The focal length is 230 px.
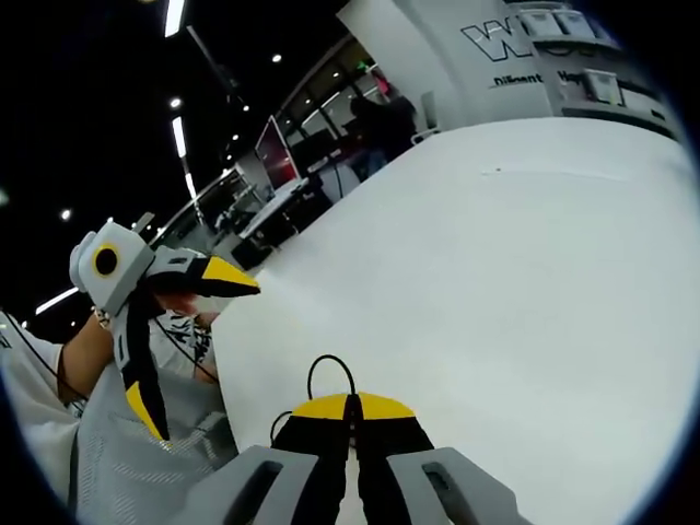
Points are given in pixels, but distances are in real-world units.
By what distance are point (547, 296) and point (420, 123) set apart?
2045 mm

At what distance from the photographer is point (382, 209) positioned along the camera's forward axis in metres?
0.454

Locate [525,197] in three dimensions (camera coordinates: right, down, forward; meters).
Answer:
(0.241, -0.112, 0.243)

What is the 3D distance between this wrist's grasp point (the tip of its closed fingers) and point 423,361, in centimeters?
7.2

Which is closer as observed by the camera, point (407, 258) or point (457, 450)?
point (457, 450)

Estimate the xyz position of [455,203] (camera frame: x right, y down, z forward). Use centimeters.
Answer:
(16.0, -11.5, 32.4)

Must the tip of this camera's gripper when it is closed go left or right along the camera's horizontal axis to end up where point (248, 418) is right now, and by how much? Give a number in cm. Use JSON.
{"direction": "left", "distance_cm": 12.5}

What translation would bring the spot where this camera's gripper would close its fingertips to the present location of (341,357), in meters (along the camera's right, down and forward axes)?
(-0.015, 0.018, 0.096)

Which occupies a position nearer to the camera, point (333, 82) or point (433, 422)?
point (433, 422)

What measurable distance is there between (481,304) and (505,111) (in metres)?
1.707

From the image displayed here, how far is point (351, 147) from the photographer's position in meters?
1.884

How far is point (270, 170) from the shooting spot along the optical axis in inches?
29.71

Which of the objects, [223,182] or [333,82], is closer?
[333,82]

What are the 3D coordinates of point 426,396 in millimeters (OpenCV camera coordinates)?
(54, 88, 149)

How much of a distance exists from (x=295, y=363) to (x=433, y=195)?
355mm

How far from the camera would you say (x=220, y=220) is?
3.047 m

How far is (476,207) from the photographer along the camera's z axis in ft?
0.948

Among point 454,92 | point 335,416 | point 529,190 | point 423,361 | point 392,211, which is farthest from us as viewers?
point 454,92

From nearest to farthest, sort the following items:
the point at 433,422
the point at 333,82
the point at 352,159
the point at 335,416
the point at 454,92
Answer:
the point at 335,416, the point at 433,422, the point at 454,92, the point at 352,159, the point at 333,82

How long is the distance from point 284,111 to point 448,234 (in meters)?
4.403

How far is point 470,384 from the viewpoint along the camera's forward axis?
0.137 meters

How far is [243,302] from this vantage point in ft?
1.583

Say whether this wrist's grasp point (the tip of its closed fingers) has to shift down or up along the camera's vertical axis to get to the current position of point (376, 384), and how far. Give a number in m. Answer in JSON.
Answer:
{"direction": "down", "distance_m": 0.028}

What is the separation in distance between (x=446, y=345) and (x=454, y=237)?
14.9 cm

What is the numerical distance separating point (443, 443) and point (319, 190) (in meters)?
0.792

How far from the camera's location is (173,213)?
3518 millimetres

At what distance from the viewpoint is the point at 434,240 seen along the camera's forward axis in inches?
11.25
